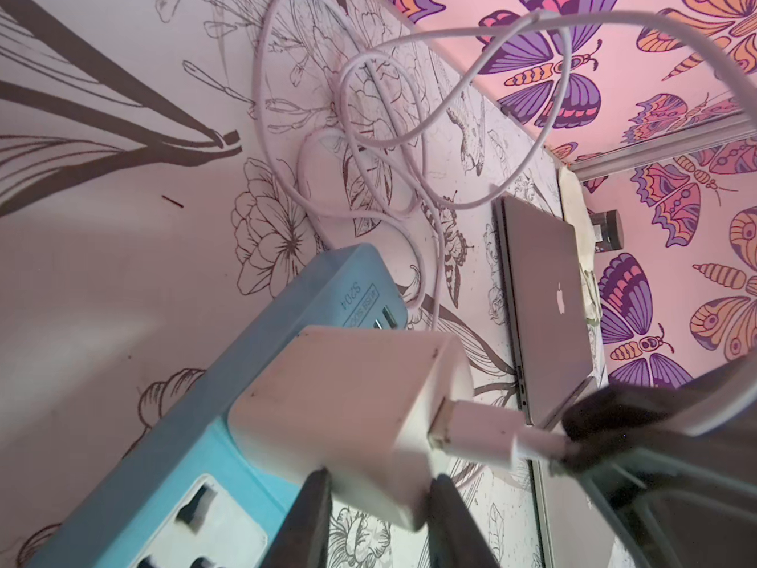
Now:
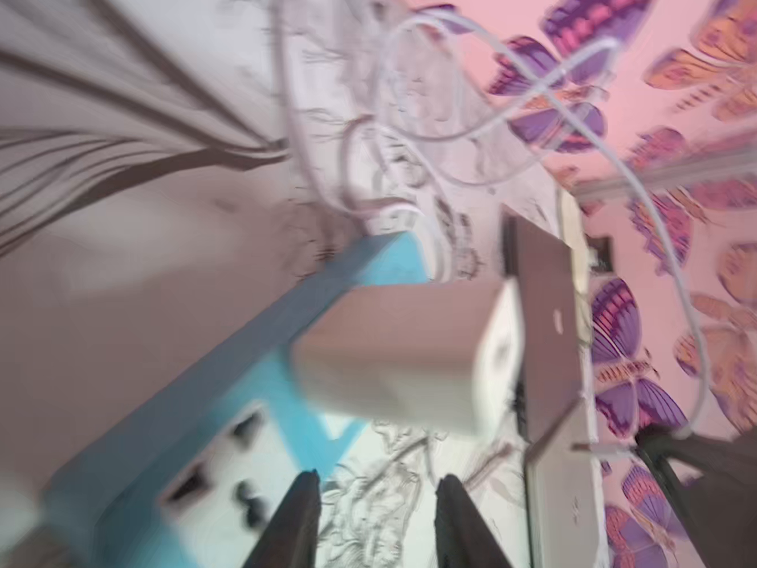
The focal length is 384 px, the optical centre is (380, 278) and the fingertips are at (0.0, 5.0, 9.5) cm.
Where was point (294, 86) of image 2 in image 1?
[247, 77]
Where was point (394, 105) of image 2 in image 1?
[361, 91]
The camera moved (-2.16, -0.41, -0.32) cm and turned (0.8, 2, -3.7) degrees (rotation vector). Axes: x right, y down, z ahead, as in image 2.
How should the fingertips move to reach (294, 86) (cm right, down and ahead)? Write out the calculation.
In image 1: (247, 77)
Lens distortion: small
Without the rotation = (247, 77) rotated by (-0.8, -2, 3.7) degrees = (246, 73)
Shift in x = 246 - 294 = -48 px
Pixels from centre = 246 - 380 = -134 px
Depth = (focal length * move right - pixels from centre * move ahead) / shift = (384 * (-2.16) - (-134) * (-0.32)) / (-48) = (-829.44 - 42.88) / (-48) = -872.32 / (-48) = 18.2 cm
Right of the camera ~ -4.1 cm
Down from the camera ~ -8.5 cm
From the fingertips = (right, down, depth) - fingertips = (-4.1, -8.5, 18.2) - (0.0, 5.0, 9.5) = (-4.1, -13.5, 8.7) cm
Would closing now pinch that exact spot? no
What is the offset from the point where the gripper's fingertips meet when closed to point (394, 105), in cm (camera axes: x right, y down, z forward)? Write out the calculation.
In image 1: (361, 91)
Lens distortion: small
Without the rotation = (361, 91) rotated by (-0.8, -2, 3.7) degrees = (360, 96)
Shift in x = 360 - 394 = -34 px
Pixels from centre = 360 - 380 = -20 px
Depth = (focal length * move right - pixels from centre * move ahead) / shift = (384 * (-2.16) - (-20) * (-0.32)) / (-34) = (-829.44 - 6.4) / (-34) = -835.84 / (-34) = 24.6 cm
Right of the camera ~ 0.9 cm
Down from the camera ~ -10.4 cm
From the fingertips = (right, down, depth) - fingertips = (0.9, -10.4, 24.6) - (0.0, 5.0, 9.5) = (0.9, -15.4, 15.1) cm
Would closing now pinch that exact spot? no
